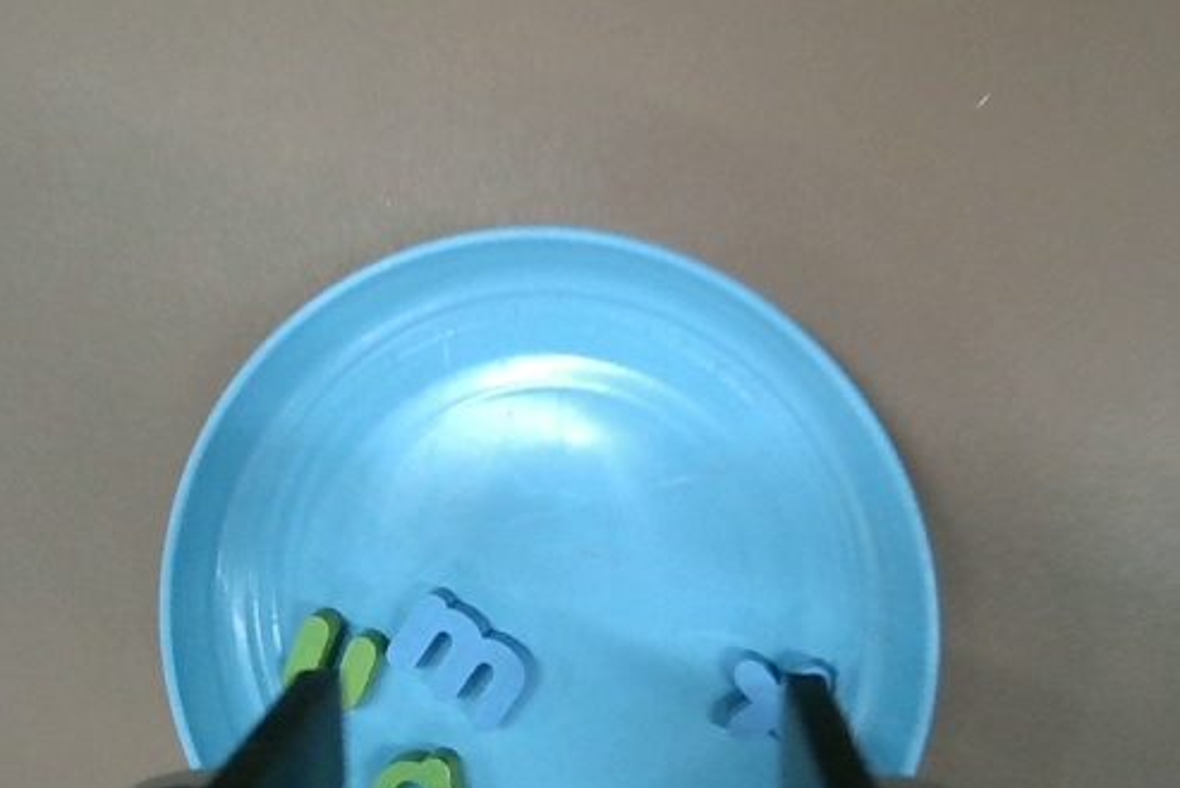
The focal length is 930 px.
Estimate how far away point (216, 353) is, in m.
0.269
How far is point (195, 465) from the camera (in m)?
0.242
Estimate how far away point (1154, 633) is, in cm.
23.7
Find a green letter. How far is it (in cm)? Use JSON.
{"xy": [326, 643], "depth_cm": 25.5}
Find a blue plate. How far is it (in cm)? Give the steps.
Position in the image: (566, 283)
Edge pixels: (161, 590), (934, 590)
Span in the image = 934 − 161 = 773 px
Physical span ≈ 19.7 cm
Distance = focal length × physical span ÷ span in the image = 930 × 19.7 ÷ 773 = 23.7 cm
